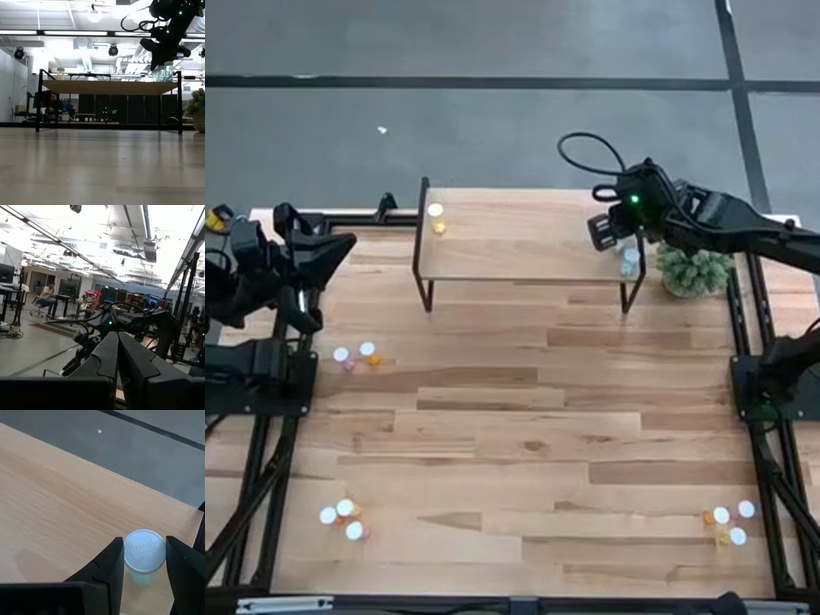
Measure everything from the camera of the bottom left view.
In this photo, of the spot at pixel [203, 422] and the pale teal bottle at pixel [144, 552], the more distant one is the spot at pixel [203, 422].
Comparing the spot at pixel [179, 430] and the spot at pixel [58, 499], the more distant object is the spot at pixel [179, 430].
From the spot at pixel [172, 491] to the pale teal bottle at pixel [144, 552] it is 135.0 centimeters.
The z-distance from the camera to the spot at pixel [172, 491] is 133.7 centimeters.
The segment joining the spot at pixel [58, 499] and the spot at pixel [82, 430] has a length of 165.0 centimeters.
For the spot at pixel [82, 430] versus the spot at pixel [69, 471], closer to the camera is the spot at pixel [69, 471].
